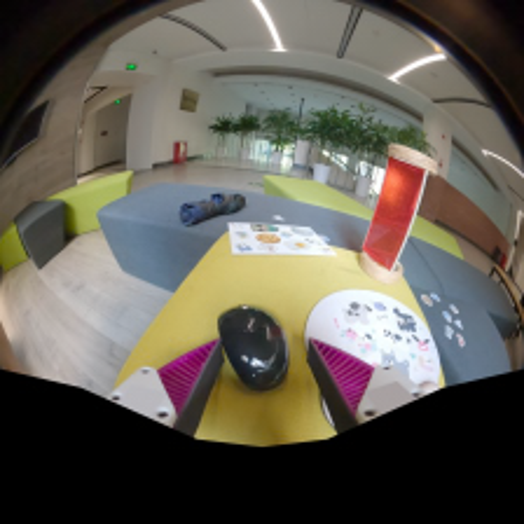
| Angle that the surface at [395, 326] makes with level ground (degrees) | 1° |
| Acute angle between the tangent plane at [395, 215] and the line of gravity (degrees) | 1° |
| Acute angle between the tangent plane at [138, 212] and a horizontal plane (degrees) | 2° |
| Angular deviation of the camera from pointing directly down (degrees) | 57° |
